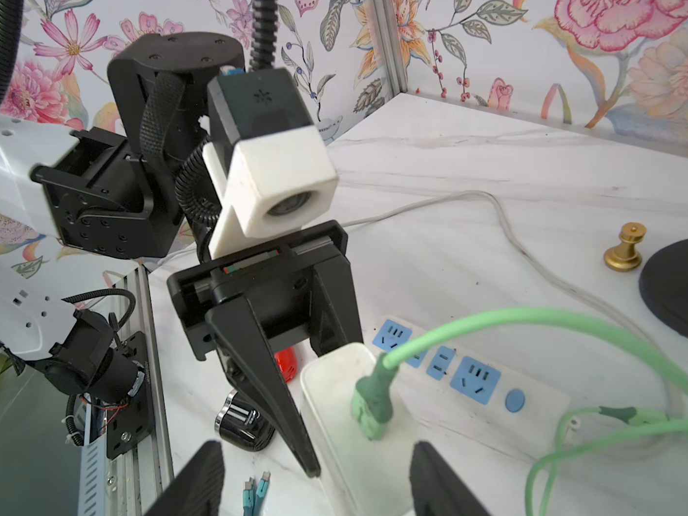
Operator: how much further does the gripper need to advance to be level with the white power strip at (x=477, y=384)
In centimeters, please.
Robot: Approx. 16.6 cm.
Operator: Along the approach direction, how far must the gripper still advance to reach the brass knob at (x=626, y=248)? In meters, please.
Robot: That'd be 0.244 m.
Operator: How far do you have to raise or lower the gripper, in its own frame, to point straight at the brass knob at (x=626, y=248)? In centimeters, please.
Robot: Shift 3.3 cm down.
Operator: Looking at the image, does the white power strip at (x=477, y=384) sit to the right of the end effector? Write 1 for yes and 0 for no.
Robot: 1
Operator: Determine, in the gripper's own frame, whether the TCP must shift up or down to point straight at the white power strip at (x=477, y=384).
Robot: Move down.
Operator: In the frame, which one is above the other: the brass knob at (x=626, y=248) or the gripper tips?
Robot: The brass knob at (x=626, y=248) appears above the gripper tips in the frame.
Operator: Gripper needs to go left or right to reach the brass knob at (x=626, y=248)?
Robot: Right, that's it.
